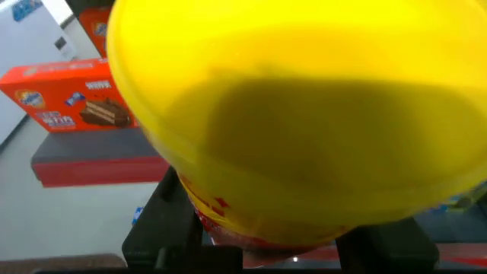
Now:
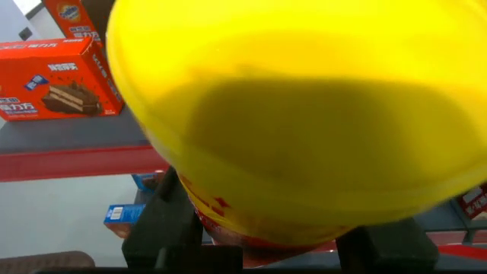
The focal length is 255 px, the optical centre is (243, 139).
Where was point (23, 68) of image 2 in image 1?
[65, 86]
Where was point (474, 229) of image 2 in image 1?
out of view
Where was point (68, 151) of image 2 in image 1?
[102, 160]
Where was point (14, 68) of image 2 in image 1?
[58, 86]
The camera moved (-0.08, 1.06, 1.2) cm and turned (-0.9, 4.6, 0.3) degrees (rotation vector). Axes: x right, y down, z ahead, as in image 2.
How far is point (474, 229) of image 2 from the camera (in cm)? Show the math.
In image 1: out of view, so can't triangulate
Depth by eye ≈ 65.7 cm
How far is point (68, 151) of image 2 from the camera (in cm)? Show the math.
In image 1: (102, 160)
Lens distortion: small
With the camera's turn undone = (102, 160) rotated by (0.9, -4.6, -0.3) degrees = (74, 158)
Disparity in y = 158 - 151 = 7 px, too small to triangulate
Depth by eye ≈ 31.8 cm
